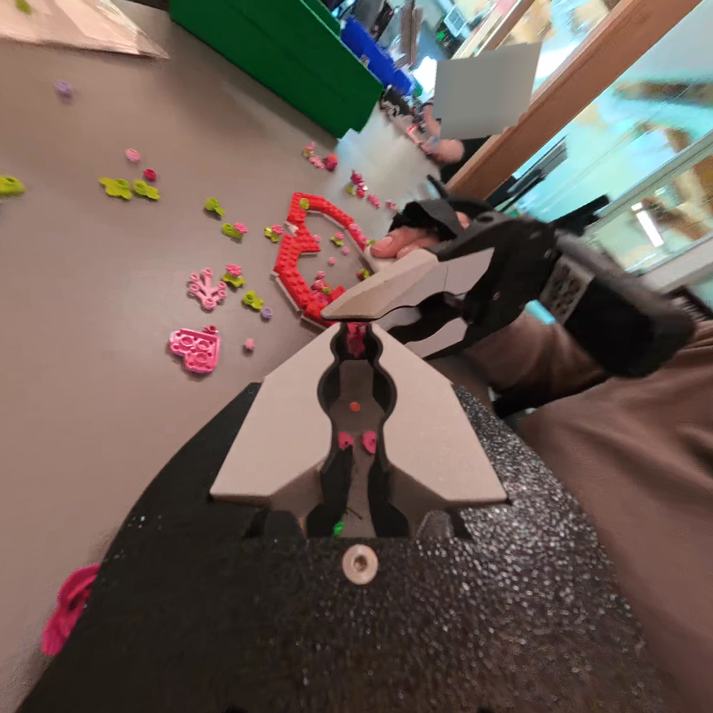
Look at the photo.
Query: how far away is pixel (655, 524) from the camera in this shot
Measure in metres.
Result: Somewhere near 0.200 m.
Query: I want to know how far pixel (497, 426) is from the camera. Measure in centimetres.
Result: Looks like 8.1 cm.
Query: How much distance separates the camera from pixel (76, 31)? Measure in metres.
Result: Somewhere near 0.226 m.
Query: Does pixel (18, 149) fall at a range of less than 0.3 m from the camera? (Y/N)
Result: Y
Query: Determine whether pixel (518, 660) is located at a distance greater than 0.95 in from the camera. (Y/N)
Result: Y
